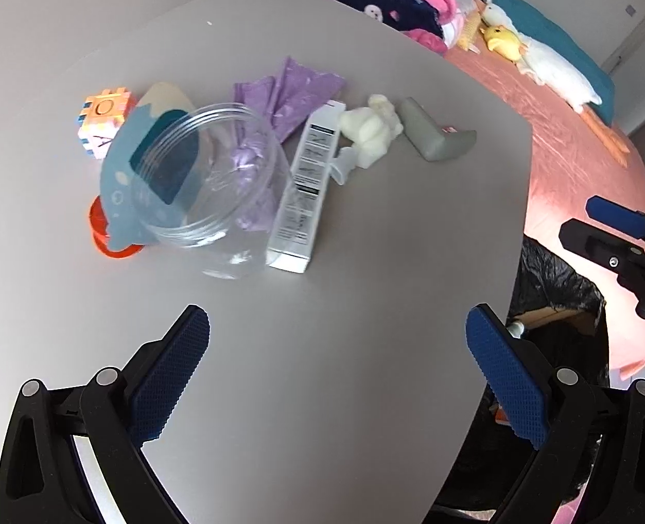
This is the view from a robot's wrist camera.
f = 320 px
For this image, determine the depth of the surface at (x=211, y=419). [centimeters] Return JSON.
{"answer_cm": 16.3}
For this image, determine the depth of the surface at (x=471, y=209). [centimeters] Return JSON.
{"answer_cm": 26.7}
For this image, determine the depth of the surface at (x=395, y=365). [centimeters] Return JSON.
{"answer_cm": 20.2}
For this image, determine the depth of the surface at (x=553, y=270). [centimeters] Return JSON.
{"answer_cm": 40.8}
